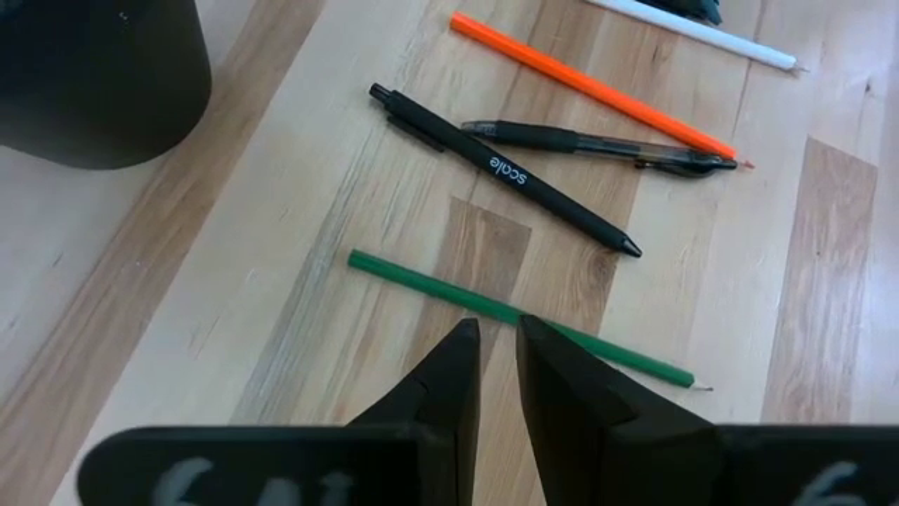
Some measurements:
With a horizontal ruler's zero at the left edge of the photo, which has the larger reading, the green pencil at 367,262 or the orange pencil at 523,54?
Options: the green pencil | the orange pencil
the orange pencil

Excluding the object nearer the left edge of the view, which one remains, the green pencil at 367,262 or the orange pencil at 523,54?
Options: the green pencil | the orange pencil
the orange pencil

